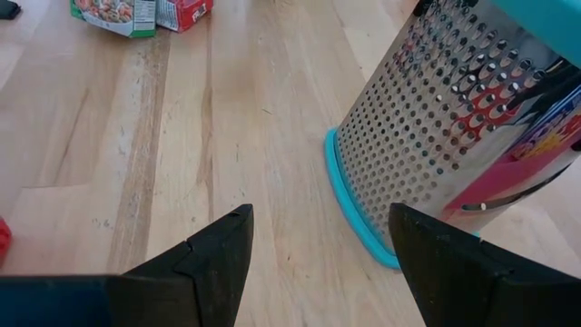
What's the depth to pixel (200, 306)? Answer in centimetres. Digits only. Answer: 6.1
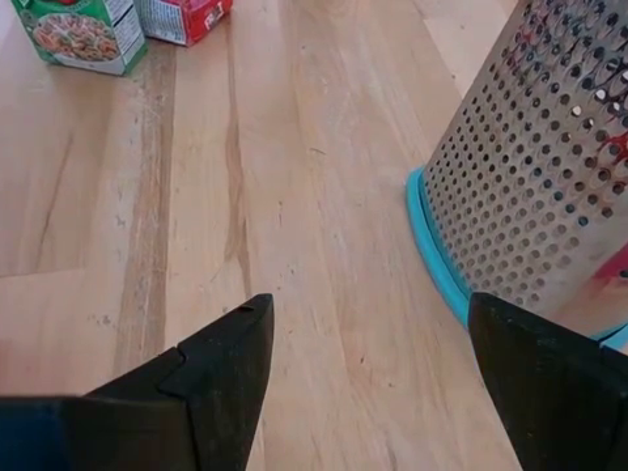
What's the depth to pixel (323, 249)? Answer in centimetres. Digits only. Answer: 26.1
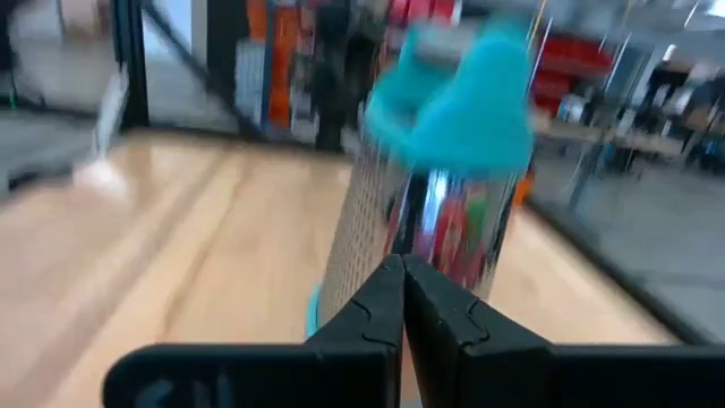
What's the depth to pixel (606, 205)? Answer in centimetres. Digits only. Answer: 345.4
